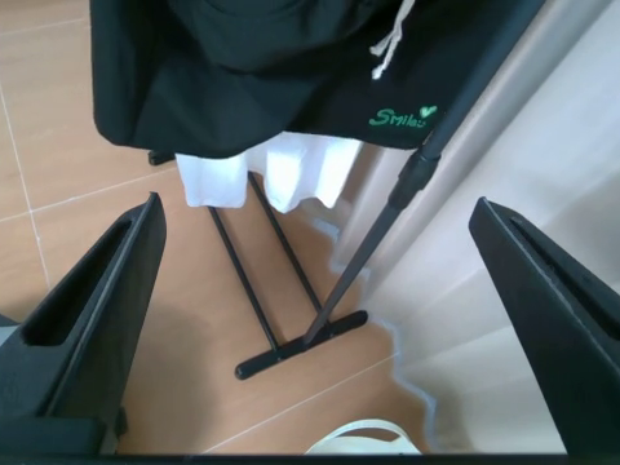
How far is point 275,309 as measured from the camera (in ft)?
3.836

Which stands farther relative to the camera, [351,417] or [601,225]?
[351,417]

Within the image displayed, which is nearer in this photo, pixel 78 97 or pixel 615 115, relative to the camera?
pixel 615 115

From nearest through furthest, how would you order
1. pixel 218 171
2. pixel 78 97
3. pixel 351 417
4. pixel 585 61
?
pixel 585 61
pixel 218 171
pixel 351 417
pixel 78 97

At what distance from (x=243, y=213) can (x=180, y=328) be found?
39.8cm

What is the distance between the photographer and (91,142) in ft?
4.227

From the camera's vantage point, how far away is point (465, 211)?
30.47 inches

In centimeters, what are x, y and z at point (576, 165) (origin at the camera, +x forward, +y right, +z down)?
(58.8, 36.4, -9.1)

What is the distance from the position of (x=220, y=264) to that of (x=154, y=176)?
360mm

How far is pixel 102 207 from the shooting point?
1.195 meters

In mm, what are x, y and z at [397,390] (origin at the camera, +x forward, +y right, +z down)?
(1133, 231, 426)

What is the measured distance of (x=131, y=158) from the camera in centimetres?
129.1

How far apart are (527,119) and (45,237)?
1.179 m

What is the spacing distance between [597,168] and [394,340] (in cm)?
75.2

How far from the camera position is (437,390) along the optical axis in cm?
109.6

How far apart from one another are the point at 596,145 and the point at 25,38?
1759mm

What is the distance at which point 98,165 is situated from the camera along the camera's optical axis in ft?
4.113

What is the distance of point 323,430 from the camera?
1.045m

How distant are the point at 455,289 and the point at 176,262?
0.739 metres

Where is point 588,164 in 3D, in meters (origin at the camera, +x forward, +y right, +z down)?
(0.574, 0.370, -0.091)

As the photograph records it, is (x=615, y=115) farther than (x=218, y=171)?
No

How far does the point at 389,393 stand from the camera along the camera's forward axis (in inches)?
44.26

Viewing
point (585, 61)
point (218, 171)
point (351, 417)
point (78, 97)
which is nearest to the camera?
point (585, 61)
